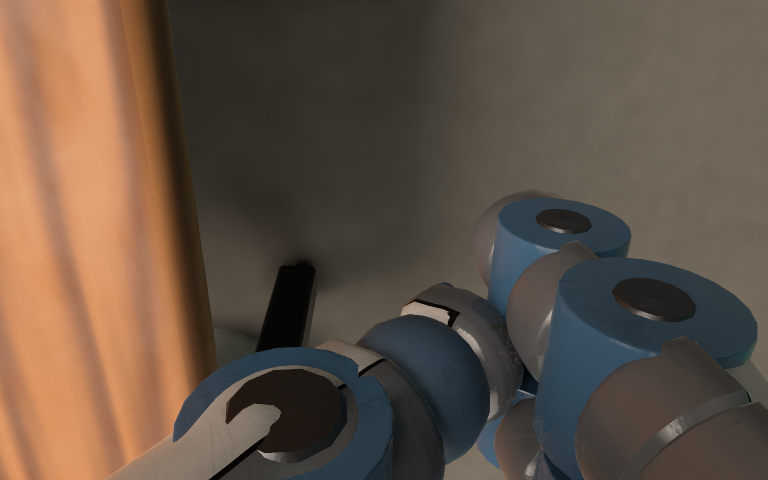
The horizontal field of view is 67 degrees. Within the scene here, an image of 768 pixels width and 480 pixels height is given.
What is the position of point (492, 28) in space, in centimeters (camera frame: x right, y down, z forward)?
(16.6, -32.3, 88.1)

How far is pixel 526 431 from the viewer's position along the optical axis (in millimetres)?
96

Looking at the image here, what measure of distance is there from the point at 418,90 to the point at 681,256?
0.590 m

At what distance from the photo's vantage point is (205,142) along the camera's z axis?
3.170 feet

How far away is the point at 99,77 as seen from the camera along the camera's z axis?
7.99 inches

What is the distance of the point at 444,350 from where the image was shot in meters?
0.084

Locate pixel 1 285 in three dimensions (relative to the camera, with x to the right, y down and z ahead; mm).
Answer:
(-162, 19, 245)

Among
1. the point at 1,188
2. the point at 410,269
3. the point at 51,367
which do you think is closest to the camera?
the point at 1,188

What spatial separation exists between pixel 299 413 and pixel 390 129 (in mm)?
912

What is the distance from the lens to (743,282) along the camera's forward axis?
110.9 cm

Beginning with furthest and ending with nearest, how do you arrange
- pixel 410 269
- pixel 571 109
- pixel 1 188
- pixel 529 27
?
pixel 410 269 > pixel 571 109 > pixel 529 27 > pixel 1 188

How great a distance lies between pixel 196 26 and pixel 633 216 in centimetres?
80.2

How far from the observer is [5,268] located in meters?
0.241

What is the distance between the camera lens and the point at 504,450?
0.099 m

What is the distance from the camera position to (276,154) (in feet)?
3.206

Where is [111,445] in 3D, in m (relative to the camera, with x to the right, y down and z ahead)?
(-0.138, 0.104, 0.292)

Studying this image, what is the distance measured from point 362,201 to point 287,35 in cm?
30.1

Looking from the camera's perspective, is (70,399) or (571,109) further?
(571,109)

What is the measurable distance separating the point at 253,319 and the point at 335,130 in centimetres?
42.6

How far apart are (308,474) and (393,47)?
89.2 centimetres

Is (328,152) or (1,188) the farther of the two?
(328,152)

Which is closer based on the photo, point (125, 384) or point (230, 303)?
point (125, 384)

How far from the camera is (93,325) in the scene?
0.255 metres
